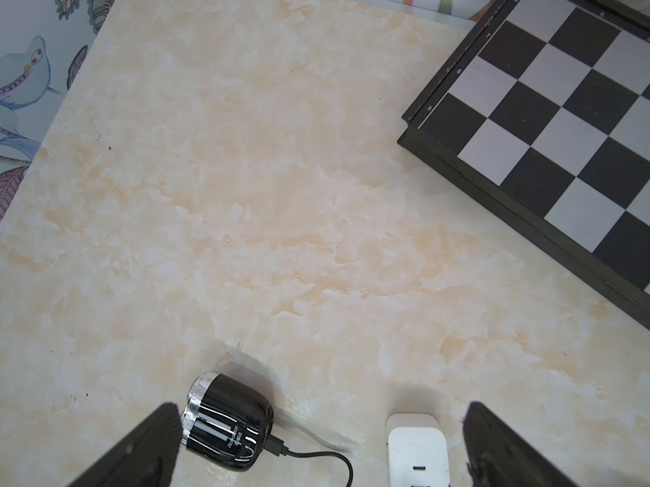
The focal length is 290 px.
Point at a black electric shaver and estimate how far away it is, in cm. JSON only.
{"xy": [226, 416], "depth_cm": 22.2}
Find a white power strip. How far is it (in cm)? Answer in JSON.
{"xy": [418, 454], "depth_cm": 20.3}
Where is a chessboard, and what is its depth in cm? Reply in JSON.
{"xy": [578, 116], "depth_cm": 20.8}
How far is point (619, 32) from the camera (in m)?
0.212
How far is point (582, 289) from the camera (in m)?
0.225
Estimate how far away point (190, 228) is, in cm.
28.4
